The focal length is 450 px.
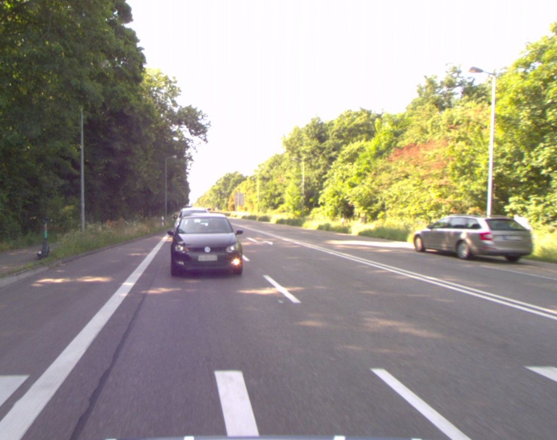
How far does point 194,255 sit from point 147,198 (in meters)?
38.9

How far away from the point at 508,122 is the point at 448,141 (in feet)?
19.1

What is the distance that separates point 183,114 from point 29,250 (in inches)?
1376

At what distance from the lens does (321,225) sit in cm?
4046

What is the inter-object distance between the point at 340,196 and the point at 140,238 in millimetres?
29168

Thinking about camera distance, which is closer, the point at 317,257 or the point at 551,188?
the point at 317,257

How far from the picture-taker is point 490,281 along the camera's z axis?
37.8ft

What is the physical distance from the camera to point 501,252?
45.7 feet

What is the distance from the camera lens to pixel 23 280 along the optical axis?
9.49 meters

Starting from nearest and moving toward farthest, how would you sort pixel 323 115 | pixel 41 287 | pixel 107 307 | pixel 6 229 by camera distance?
pixel 107 307
pixel 41 287
pixel 6 229
pixel 323 115

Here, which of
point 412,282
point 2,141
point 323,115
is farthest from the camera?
point 323,115

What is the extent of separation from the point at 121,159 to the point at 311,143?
114 feet

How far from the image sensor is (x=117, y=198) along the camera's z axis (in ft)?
106

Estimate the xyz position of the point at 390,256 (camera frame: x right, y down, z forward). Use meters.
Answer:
(3.74, 1.28, 17.02)

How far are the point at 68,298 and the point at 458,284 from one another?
8.11 metres

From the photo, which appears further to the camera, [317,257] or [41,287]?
[317,257]

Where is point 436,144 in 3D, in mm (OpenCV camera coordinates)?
(10985, -5521, 35638)

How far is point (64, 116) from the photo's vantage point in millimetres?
14426

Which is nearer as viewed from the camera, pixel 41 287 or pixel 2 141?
pixel 41 287

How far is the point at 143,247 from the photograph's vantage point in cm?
1884

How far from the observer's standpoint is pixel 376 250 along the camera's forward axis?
19.5m

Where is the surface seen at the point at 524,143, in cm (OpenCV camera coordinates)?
(1220, -400, 2605)

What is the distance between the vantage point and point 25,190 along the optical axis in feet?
59.4
